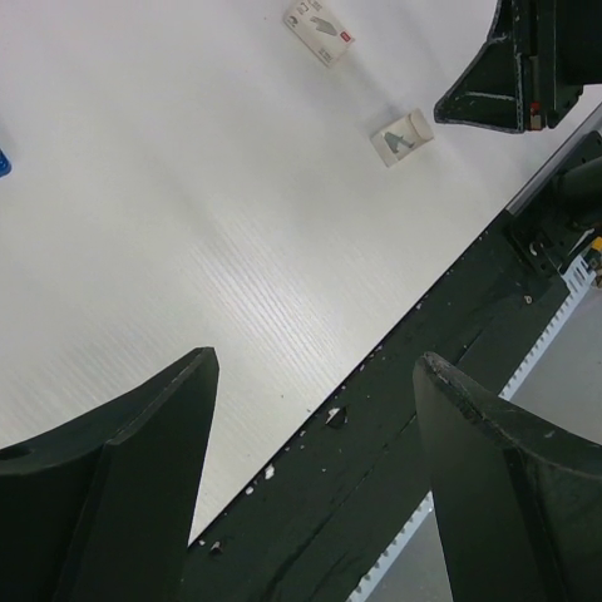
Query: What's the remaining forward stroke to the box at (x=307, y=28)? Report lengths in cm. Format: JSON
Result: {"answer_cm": 33.9}
